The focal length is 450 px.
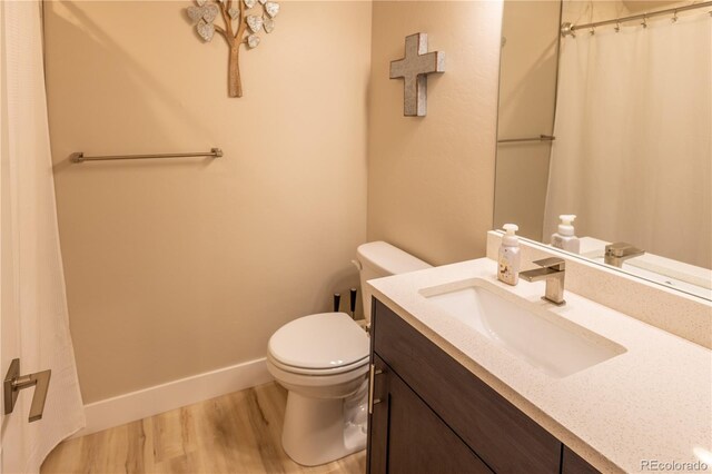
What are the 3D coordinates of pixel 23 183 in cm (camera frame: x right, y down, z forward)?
(-74, -12, 101)

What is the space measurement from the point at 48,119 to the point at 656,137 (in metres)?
1.92

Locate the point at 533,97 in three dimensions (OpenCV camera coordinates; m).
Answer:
(0.57, -0.45, 1.46)

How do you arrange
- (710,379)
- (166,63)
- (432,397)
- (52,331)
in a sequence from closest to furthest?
1. (710,379)
2. (432,397)
3. (52,331)
4. (166,63)

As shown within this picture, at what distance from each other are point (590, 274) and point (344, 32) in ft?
4.99

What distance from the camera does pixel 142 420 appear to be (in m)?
2.01

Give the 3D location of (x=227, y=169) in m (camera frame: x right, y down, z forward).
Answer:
(-0.56, -0.29, 1.97)

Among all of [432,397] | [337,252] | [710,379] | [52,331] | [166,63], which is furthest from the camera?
[337,252]

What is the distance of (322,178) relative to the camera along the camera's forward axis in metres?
2.18

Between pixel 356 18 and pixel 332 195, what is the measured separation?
2.71 ft

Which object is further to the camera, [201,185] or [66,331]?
[201,185]

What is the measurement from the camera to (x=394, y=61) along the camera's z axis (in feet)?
6.15

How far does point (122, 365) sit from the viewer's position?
1938 mm

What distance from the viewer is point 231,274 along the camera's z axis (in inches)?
81.9

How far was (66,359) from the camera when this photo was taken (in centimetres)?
164

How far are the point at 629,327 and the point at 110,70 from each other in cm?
187

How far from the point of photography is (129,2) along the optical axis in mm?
1678

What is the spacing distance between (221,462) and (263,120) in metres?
1.41

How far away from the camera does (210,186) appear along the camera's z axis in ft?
6.41

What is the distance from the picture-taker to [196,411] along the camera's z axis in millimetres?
2064

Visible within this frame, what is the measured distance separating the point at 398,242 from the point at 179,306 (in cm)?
102

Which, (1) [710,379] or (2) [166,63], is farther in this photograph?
(2) [166,63]
